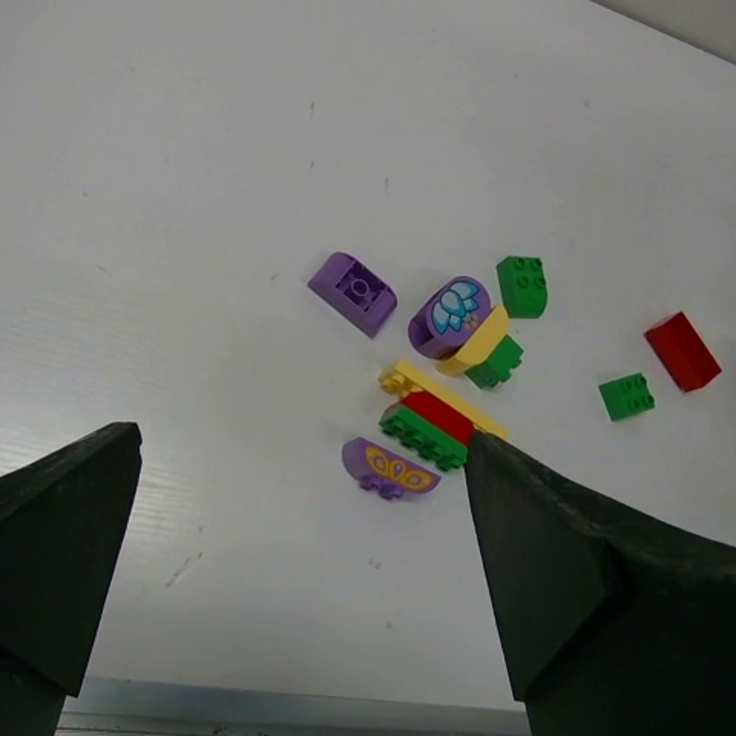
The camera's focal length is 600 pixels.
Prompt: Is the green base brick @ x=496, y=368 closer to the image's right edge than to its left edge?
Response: Yes

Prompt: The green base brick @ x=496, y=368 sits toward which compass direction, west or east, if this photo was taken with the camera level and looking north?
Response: East

